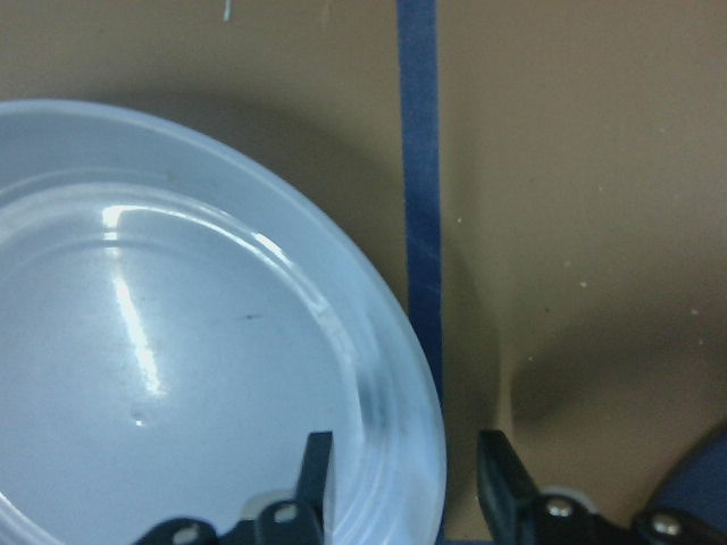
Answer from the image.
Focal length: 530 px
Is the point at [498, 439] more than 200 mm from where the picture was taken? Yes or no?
no
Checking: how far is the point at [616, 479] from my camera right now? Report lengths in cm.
16.9 cm
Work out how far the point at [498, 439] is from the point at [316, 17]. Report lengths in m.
0.121 m
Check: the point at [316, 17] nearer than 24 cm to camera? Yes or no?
yes
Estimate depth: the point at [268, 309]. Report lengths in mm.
159 mm
